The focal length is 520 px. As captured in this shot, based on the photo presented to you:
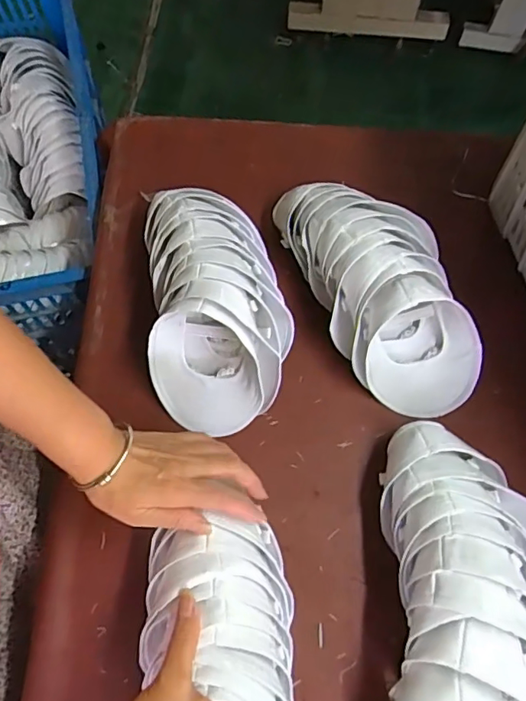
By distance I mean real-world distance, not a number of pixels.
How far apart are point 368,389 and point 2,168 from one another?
0.777 m

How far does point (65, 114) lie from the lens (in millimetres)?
922

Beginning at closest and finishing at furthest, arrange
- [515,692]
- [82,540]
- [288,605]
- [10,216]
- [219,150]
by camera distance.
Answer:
[515,692] → [288,605] → [82,540] → [219,150] → [10,216]

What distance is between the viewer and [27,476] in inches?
24.07

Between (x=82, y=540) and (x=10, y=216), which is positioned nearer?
(x=82, y=540)

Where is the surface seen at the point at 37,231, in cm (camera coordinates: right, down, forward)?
(-39.6, -20.8, 91.7)

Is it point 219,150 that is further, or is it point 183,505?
point 219,150

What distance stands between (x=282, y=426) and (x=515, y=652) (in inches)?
11.80

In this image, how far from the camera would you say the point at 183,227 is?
576 millimetres

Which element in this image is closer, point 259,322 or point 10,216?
point 259,322

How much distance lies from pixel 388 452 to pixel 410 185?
0.393m

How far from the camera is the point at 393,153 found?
746 mm

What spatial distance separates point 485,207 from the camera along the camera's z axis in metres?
0.721

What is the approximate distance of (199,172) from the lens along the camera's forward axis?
76.9cm

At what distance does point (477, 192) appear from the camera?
71.1 centimetres

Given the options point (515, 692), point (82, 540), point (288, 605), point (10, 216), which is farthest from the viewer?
point (10, 216)

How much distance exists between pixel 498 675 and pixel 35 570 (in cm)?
51.7

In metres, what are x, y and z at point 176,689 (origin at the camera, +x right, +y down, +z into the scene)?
(-0.065, 0.254, 0.393)

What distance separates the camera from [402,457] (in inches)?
21.23

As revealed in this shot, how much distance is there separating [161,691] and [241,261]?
39.2 cm

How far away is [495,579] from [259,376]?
0.928 feet

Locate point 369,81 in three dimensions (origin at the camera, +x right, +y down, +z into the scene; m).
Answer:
(0.351, -0.887, 1.724)

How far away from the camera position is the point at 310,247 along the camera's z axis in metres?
0.623
